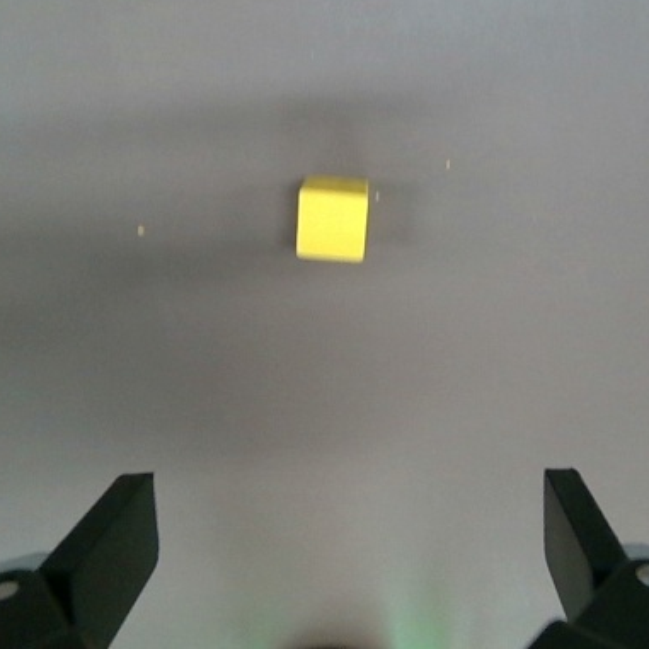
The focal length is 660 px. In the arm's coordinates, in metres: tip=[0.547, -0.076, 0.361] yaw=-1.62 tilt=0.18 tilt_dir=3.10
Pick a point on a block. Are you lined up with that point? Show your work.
Block: pixel (331, 232)
Spot straight below the gripper: (374, 184)
Gap right in the picture ≈ -0.031 m
Gap up in the picture ≈ -0.027 m
Picture right, in the arm's axes = (cos(yaw), sin(yaw)) = (cos(-1.62), sin(-1.62)) = (-0.049, -0.999)
Picture up, in the arm's axes = (-sin(yaw), cos(yaw)) = (0.999, -0.049)
Move = gap right × picture right + gap up × picture up = -0.031 × (-0.049, -0.999) + (-0.027) × (0.999, -0.049) = (-0.025, 0.032) m
Goal = tip + move = (0.547, -0.076) + (-0.025, 0.032) = (0.522, -0.044) m
Distance to move = √((-0.025)² + 0.032²) = 0.041 m
Lined up (within 0.02 m)? 0.041 ≥ 0.02, so no
